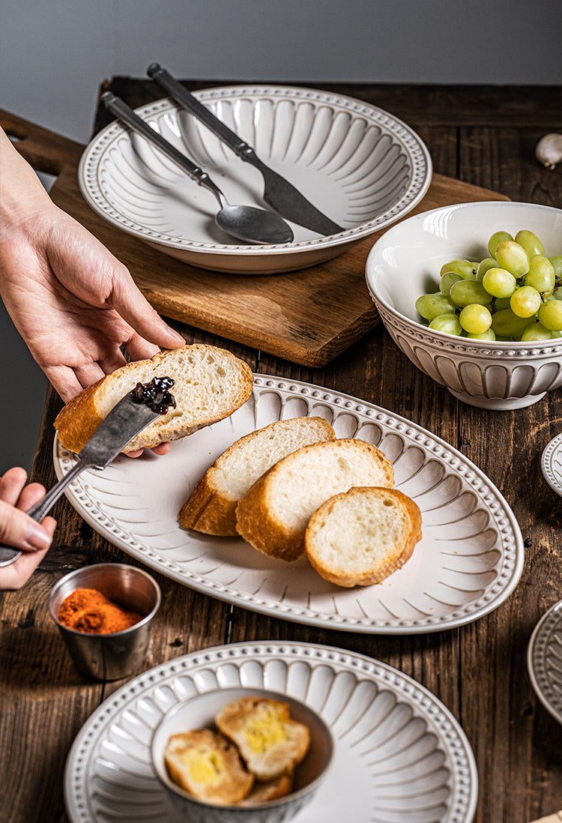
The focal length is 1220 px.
Q1. will need to grip the bread slice at (191, 393), how wide is it
[centimeters] Just the number.
A1. 5.4

Q2. What's the span of the white ceramic bowl at (288, 142) along its longest direction? [centimeters] Just the number.
A2. 27.4

Q3. What is the longest measurement of the dinner plate at (297, 592)? [centimeters] Just the number.
A3. 26.8

Q4. The length of the bread slice at (191, 393) is what? [centimeters] Just the number.
A4. 12.6

Q5. I want to know how far the bread slice at (191, 393) is from the camera. [centimeters] Just the number.
A5. 75.9

Q6. distance from camera to the white ceramic bowl at (288, 142)? [centimeters] Just the number.
A6. 99.8

